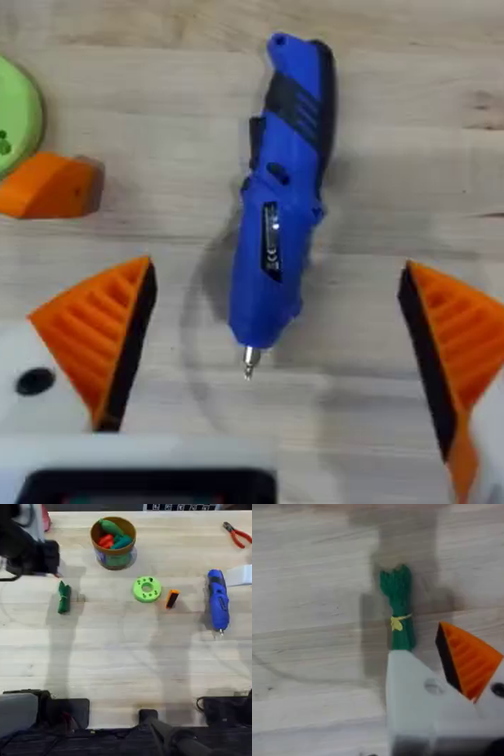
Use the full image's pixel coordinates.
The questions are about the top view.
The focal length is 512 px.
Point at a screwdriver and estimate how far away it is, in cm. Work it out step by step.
Pixel: (282, 210)
Endpoints: (256, 364), (305, 40)
Span in pixels = √((305 − 256)² + (364 − 40)²) = 328 px
True span ≈ 21.4 cm
Distance from the camera = focal length × true span / span in pixels = 512 × 21.4 / 328 = 33.4 cm
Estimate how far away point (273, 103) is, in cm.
32.7
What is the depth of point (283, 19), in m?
0.356
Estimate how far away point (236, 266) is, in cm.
33.2
